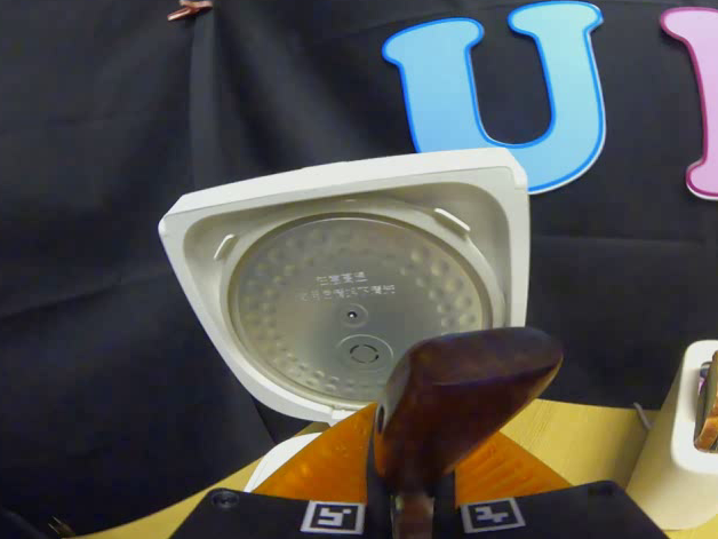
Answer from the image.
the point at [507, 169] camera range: 178 mm
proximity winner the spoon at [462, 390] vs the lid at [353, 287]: The spoon
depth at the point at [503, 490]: 76 mm
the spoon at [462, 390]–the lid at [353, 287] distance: 180 mm
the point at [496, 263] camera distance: 216 mm
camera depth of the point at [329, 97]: 568 mm
